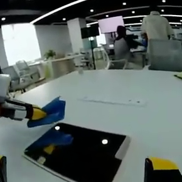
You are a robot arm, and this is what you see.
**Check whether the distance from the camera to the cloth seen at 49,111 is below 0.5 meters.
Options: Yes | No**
Yes

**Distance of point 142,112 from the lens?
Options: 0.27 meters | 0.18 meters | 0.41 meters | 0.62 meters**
0.41 meters

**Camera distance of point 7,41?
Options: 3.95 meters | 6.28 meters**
3.95 meters

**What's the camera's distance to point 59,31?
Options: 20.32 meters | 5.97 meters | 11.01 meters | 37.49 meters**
5.97 meters

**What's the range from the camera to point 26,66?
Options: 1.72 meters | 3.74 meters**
3.74 meters

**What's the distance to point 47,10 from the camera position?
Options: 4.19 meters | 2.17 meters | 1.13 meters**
4.19 meters

